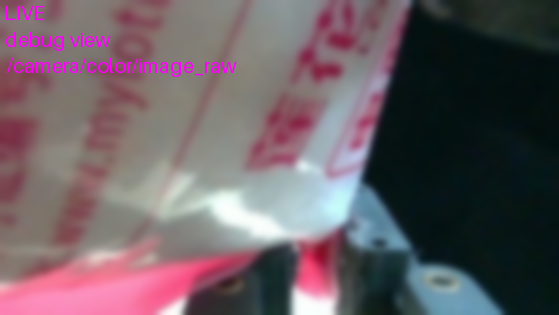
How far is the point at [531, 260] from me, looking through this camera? Around 24.5 cm.
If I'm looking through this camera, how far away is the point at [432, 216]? Around 26.6 cm.
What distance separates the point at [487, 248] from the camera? Around 25.4 cm.
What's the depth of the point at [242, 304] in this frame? Around 6.7 cm.
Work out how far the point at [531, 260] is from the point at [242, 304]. Around 23.6 cm.
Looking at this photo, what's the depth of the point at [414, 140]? Around 26.7 cm.
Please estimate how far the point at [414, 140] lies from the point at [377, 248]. Around 20.4 cm.
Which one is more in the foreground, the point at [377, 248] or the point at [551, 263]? The point at [377, 248].
